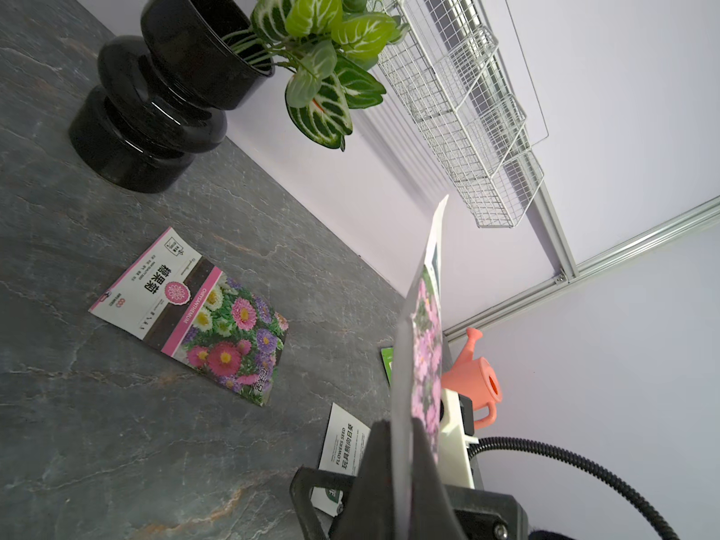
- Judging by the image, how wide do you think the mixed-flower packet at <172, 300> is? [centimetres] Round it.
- 10 cm
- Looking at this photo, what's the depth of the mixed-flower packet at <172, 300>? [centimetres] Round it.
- 29 cm
